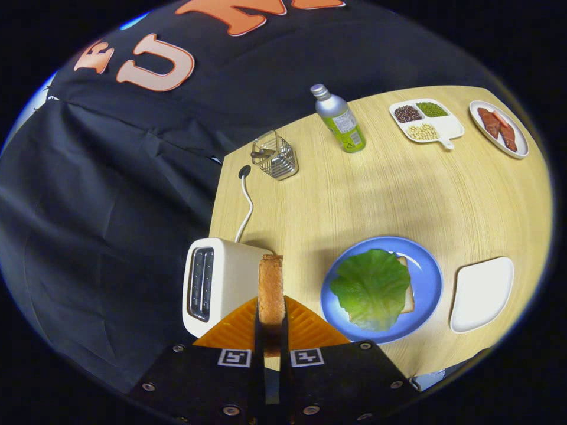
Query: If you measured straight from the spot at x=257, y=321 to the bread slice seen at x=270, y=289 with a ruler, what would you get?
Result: Around 25 mm
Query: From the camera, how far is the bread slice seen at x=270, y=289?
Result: Around 110 mm
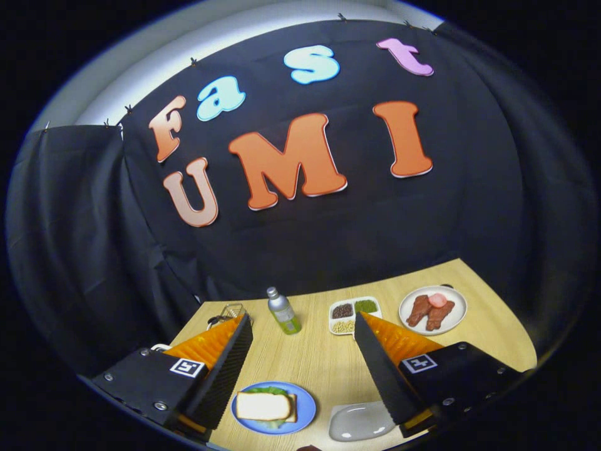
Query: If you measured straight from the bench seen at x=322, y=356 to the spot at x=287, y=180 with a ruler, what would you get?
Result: Around 597 mm
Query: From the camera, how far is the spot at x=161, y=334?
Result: Around 795 mm
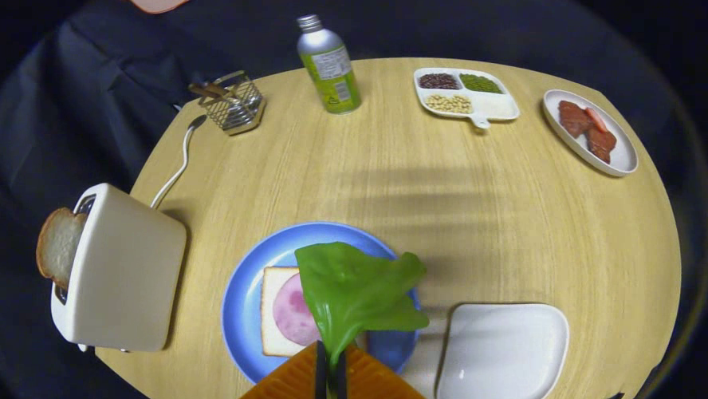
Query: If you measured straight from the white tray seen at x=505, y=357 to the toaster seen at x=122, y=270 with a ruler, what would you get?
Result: Around 430 mm
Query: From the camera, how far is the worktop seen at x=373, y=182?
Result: Around 323 mm
